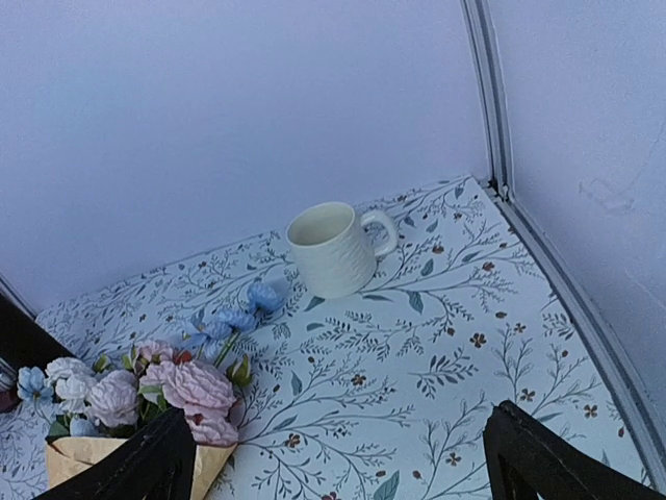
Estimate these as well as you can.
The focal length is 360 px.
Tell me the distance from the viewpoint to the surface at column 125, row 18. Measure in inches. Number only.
15.3
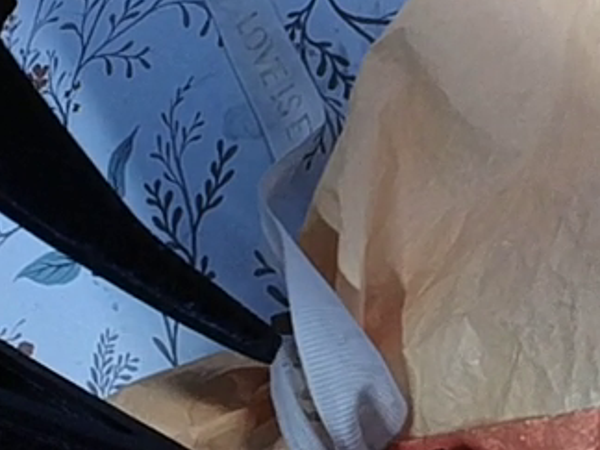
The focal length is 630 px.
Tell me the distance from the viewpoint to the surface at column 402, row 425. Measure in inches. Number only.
4.1
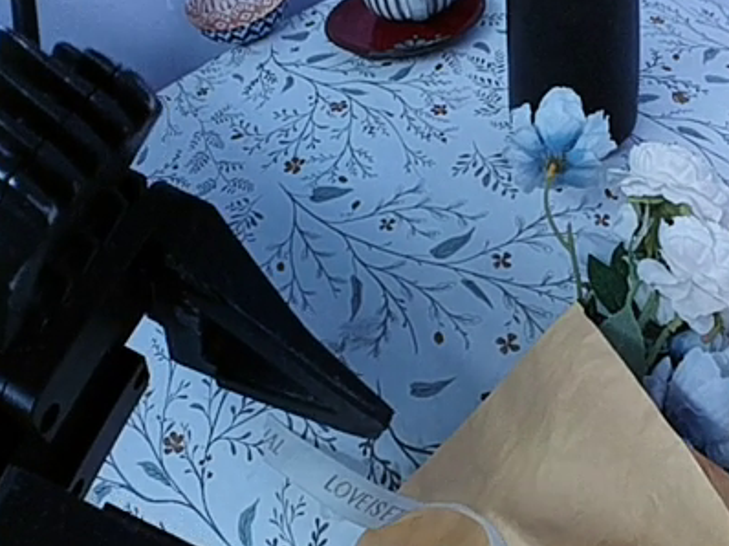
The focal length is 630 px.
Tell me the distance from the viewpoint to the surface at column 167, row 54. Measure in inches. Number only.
26.6
